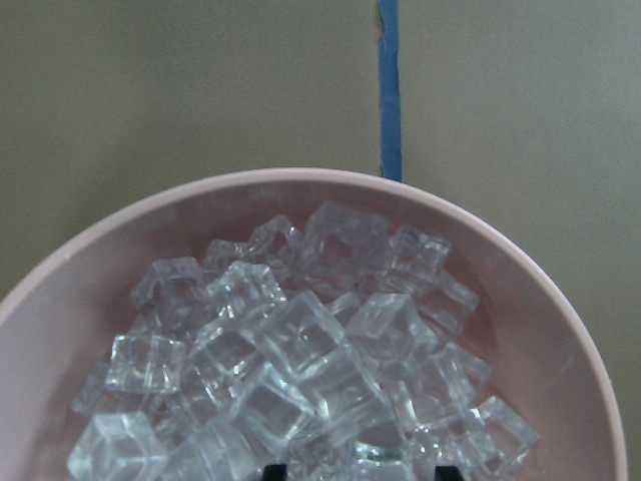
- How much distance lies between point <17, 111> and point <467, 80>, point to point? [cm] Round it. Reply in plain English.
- The Euclidean distance from point <17, 111> to point <467, 80> measures 21 cm.
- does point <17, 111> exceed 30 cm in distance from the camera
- No.
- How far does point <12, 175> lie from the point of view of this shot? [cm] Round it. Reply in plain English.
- The distance between the lens and point <12, 175> is 21 cm.
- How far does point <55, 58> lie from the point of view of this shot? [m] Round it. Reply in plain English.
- Relative to the camera, point <55, 58> sits at a depth of 0.21 m.
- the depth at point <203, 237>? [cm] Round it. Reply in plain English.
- The range from the camera to point <203, 237> is 17 cm.
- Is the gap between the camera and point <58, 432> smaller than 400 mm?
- Yes.
